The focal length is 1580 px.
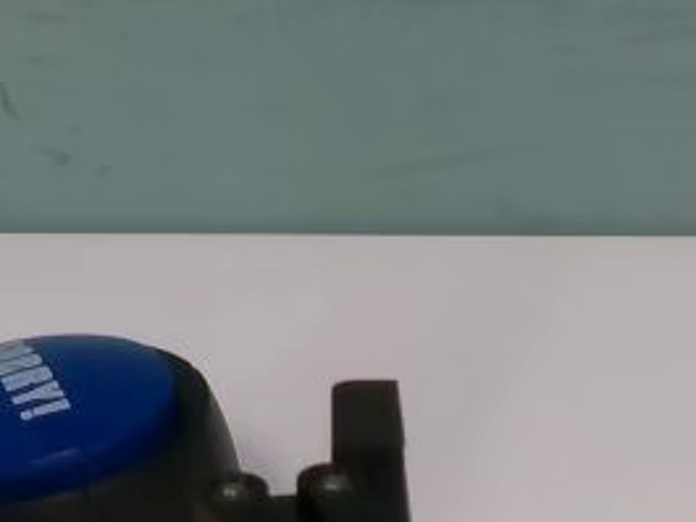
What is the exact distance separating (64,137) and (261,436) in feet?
0.596

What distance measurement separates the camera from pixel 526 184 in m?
0.502

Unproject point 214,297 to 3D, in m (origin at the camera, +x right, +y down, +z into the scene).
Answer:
(-0.041, 0.011, 0.481)

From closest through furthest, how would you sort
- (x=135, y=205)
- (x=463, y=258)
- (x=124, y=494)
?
1. (x=124, y=494)
2. (x=463, y=258)
3. (x=135, y=205)

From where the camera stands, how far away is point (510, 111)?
0.494 metres

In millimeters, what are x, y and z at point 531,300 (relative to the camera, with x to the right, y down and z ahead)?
(53, 11, 458)

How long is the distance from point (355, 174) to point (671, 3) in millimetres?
114

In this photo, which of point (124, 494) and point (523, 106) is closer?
point (124, 494)

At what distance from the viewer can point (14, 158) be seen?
0.545m

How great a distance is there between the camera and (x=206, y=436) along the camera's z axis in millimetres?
342

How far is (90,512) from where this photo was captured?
31.6 cm

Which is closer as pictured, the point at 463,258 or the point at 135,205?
the point at 463,258

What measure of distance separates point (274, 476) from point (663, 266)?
0.155 metres

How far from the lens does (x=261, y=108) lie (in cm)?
51.4

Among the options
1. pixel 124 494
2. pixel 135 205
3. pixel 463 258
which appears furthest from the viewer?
pixel 135 205

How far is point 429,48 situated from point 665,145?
78 mm

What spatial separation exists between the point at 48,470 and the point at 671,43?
0.805 ft

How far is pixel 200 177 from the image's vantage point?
0.530m

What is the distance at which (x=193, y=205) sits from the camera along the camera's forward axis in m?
0.535

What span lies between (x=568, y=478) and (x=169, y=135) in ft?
0.708

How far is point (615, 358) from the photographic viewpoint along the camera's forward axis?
0.418 meters

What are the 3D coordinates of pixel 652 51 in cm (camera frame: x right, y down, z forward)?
(9.1, -6.3, 47.6)
